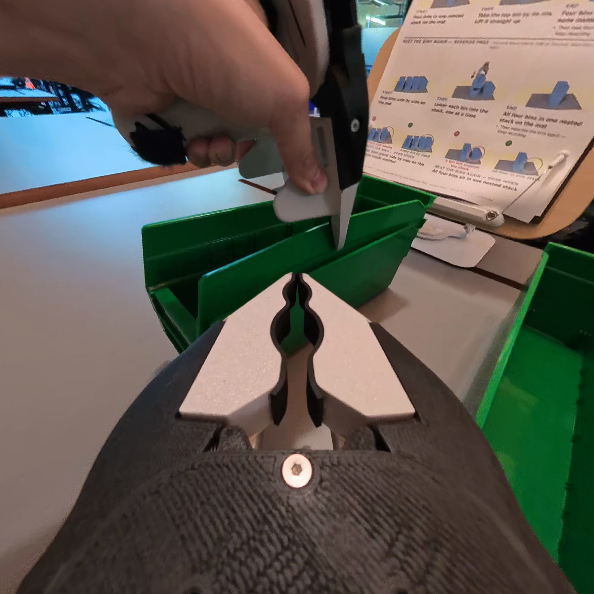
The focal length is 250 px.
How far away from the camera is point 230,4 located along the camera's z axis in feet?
0.28

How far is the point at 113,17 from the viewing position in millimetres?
75

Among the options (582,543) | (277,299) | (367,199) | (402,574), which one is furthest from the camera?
(367,199)

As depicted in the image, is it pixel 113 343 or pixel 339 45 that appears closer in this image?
pixel 339 45

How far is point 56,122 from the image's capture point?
3.627 feet

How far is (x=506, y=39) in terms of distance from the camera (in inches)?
12.18

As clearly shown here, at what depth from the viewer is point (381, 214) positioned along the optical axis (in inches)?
9.46

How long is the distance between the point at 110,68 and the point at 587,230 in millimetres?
2118

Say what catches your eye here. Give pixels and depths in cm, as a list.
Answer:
- clipboard stand [482,106]: 32.8 cm
- separate green bin [546,385]: 25.3 cm
- grey desk [80,305]: 31.0 cm

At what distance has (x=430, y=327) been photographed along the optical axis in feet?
1.02

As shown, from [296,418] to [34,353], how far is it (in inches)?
10.94

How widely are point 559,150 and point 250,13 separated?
387 mm

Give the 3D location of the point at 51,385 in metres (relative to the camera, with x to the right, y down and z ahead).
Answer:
(-0.230, 0.083, 0.233)

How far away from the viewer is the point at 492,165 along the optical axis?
0.33 meters

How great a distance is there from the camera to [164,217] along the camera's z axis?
19.89 inches

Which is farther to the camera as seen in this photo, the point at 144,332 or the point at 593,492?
the point at 144,332

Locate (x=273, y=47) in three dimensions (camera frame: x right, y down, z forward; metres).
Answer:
(-0.009, -0.097, 0.097)

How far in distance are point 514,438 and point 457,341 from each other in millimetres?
107
